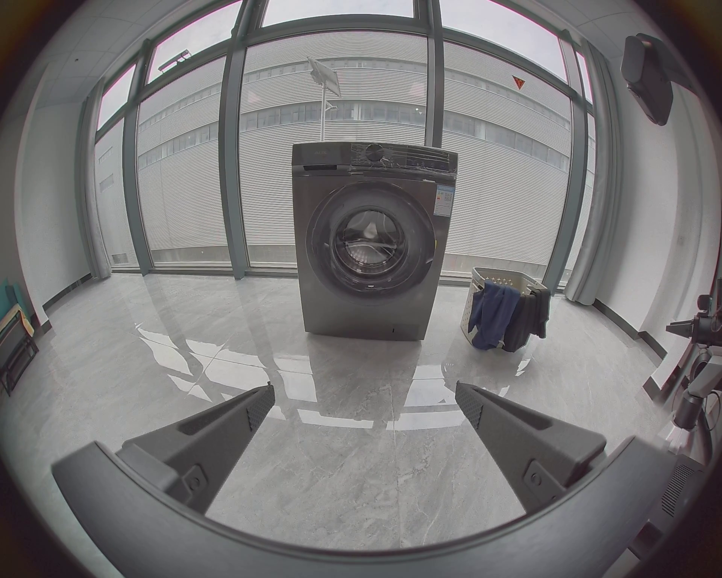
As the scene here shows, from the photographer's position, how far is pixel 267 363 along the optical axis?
762 millimetres

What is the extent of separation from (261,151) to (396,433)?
1828 mm

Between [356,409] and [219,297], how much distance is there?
123.8 centimetres

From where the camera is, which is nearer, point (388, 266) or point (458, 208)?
point (388, 266)

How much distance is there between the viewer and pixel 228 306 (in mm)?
1131

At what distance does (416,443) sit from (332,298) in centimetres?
62.6

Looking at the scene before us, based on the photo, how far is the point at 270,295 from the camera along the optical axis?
4.207ft

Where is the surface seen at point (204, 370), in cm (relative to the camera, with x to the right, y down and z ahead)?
(-68.2, 35.6, 67.6)

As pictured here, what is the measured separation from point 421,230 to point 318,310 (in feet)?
1.809

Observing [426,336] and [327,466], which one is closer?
[327,466]

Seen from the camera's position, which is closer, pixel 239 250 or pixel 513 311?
pixel 513 311

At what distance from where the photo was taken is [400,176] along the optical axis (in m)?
0.597

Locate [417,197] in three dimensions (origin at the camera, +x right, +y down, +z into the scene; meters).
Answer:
(0.197, -0.316, 0.628)

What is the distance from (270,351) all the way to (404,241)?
745 millimetres

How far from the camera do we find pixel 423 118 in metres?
1.040

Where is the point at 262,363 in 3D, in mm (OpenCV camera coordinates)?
(-421, 323, 757)

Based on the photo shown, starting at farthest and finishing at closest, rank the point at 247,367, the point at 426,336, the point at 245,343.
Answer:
the point at 426,336 → the point at 245,343 → the point at 247,367

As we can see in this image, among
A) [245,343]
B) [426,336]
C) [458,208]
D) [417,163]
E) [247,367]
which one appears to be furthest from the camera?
[458,208]

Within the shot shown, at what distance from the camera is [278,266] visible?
5.247 ft

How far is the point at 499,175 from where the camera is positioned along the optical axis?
120.2 cm

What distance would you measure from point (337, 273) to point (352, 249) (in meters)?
0.114

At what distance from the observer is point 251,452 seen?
1.413 ft

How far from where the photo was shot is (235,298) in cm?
122.5
